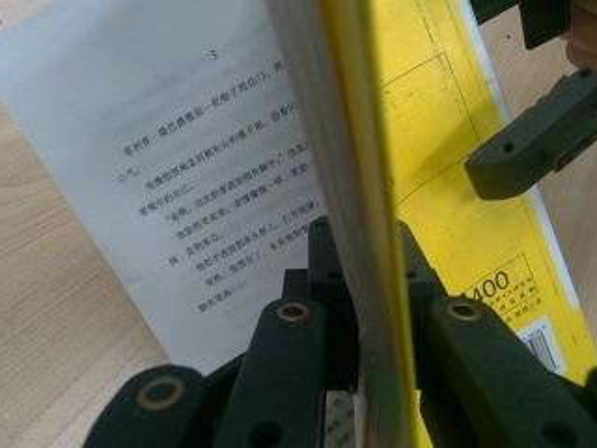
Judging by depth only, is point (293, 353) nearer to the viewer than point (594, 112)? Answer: yes
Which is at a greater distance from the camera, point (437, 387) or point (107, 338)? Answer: point (107, 338)
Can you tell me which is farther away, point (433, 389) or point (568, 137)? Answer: point (568, 137)
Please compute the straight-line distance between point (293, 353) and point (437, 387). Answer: 2.6 centimetres
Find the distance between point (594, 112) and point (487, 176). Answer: 4.2 centimetres
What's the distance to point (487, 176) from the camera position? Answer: 11.5 centimetres
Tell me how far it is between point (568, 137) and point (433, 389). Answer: 9.6 centimetres
